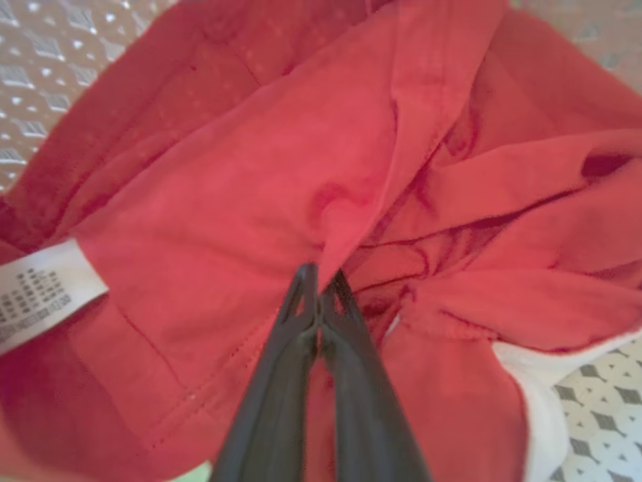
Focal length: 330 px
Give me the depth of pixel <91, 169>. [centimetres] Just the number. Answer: 12.4
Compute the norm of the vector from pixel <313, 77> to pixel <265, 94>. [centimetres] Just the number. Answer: 1.8
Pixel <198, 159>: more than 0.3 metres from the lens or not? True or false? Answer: false
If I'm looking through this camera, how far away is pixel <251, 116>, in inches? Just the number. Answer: 4.5
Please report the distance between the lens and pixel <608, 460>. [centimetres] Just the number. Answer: 10.2
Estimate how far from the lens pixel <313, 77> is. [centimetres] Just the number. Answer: 10.9
